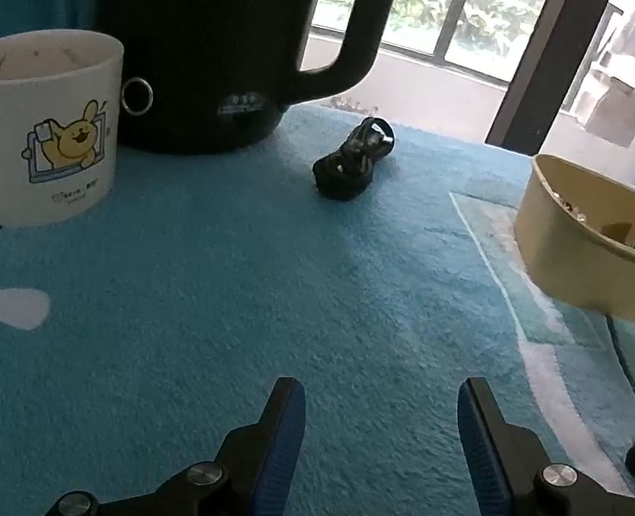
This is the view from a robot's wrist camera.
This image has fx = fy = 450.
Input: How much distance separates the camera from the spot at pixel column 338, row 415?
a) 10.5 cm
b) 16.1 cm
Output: b) 16.1 cm
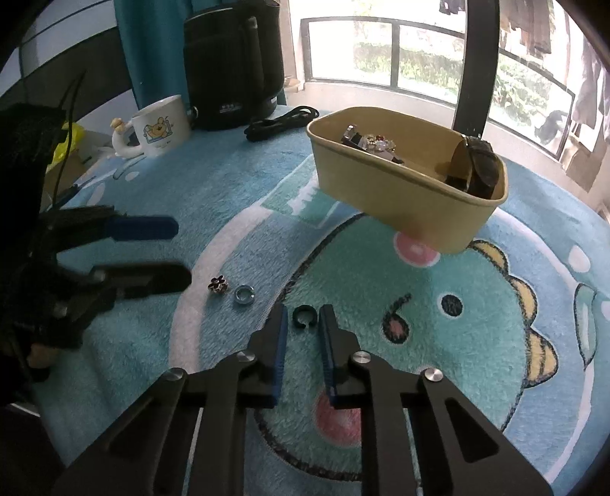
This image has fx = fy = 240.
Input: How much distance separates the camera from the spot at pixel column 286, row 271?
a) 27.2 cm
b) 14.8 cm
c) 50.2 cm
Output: b) 14.8 cm
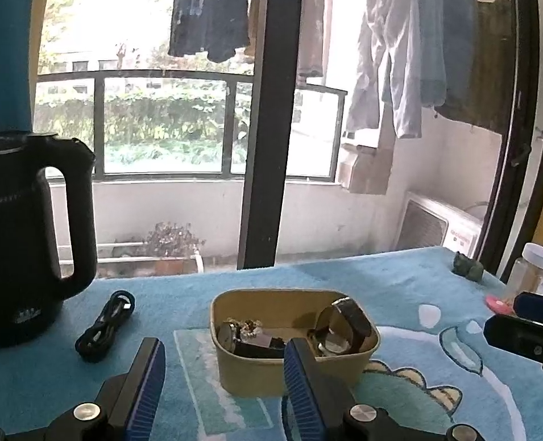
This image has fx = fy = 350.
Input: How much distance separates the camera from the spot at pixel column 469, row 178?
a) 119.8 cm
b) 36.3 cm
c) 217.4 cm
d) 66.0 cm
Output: c) 217.4 cm
